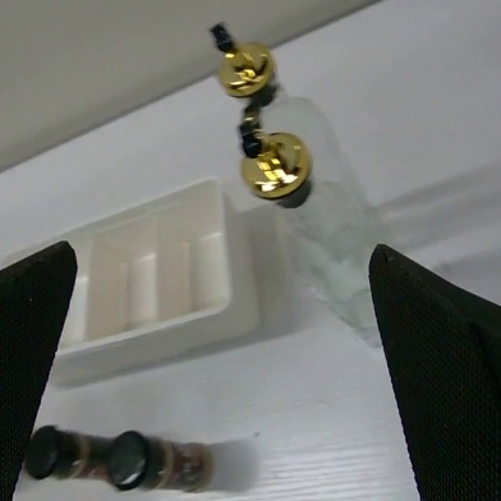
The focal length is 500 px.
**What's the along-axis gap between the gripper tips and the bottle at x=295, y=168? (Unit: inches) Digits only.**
3.3

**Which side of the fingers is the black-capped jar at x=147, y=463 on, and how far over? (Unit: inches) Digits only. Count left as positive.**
2.5

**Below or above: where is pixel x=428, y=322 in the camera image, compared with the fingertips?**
below

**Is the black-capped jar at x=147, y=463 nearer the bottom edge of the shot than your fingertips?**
yes

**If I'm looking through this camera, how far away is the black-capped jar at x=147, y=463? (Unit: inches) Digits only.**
14.5

